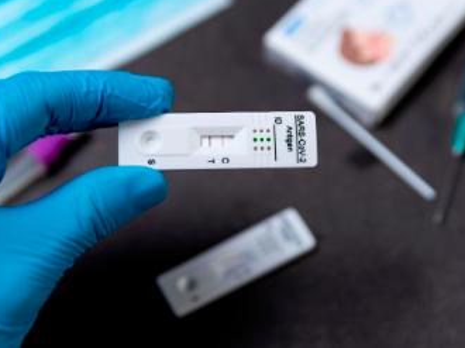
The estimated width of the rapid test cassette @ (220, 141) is 2.0cm.
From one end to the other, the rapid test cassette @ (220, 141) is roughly 7.0cm.
